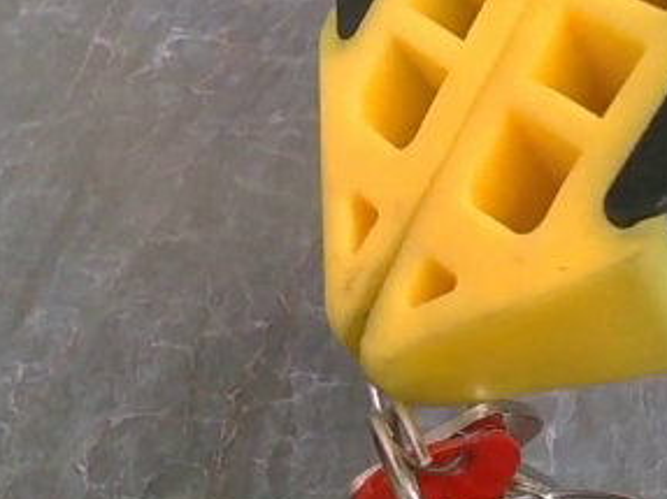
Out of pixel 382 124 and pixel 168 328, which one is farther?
pixel 168 328

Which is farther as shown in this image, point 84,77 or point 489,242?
point 84,77

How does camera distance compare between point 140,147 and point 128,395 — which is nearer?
point 128,395

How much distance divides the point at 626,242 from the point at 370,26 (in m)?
0.041

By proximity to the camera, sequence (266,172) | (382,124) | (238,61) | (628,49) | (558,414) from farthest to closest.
(238,61) → (266,172) → (558,414) → (382,124) → (628,49)

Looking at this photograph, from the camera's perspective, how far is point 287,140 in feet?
1.121

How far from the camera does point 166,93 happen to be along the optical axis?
0.367 m

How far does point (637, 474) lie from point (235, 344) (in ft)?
0.405

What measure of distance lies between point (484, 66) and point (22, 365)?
23.0 cm

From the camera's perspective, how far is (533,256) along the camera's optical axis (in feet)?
0.279

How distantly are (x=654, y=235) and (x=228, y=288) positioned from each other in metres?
0.229

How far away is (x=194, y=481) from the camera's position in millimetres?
256

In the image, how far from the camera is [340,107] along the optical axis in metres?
0.104

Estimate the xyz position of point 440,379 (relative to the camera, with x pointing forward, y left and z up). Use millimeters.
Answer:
(101, -12, -14)

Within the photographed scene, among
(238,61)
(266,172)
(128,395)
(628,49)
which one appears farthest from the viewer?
(238,61)

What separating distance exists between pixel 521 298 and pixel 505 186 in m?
0.014

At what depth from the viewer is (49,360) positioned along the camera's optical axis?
288 millimetres

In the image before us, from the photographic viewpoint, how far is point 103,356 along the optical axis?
28.7cm

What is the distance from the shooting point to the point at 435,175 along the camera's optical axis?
0.094 m

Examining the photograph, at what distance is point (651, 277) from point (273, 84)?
29.6cm

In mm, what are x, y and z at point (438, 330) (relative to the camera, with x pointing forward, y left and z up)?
(92, -11, -8)

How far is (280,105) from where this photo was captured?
355mm

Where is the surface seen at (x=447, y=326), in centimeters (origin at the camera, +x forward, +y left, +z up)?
(9.1, -1.1, -0.8)
